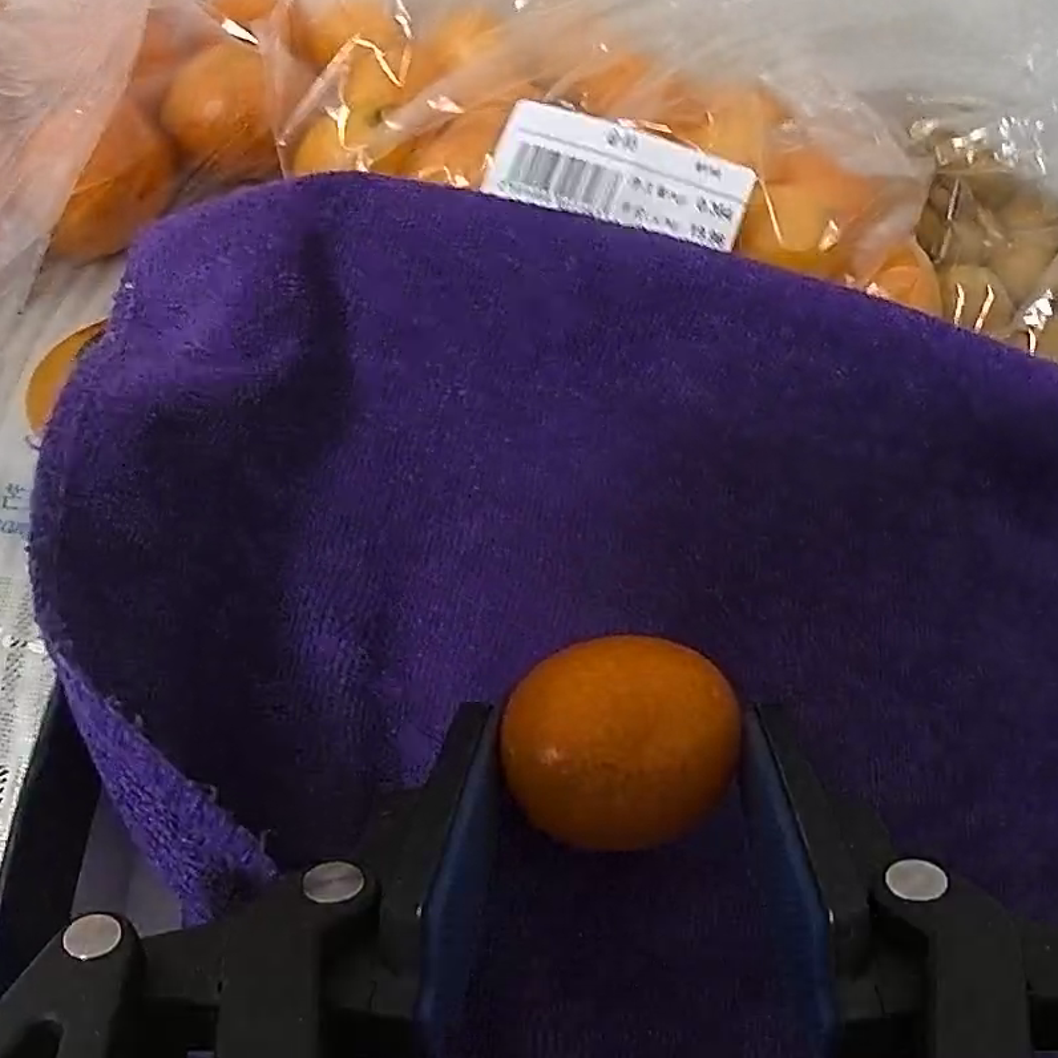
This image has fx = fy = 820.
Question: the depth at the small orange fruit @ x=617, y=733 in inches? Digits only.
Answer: 4.1

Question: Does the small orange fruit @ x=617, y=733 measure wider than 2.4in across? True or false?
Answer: false

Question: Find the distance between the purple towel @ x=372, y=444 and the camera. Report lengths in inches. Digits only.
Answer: 5.6

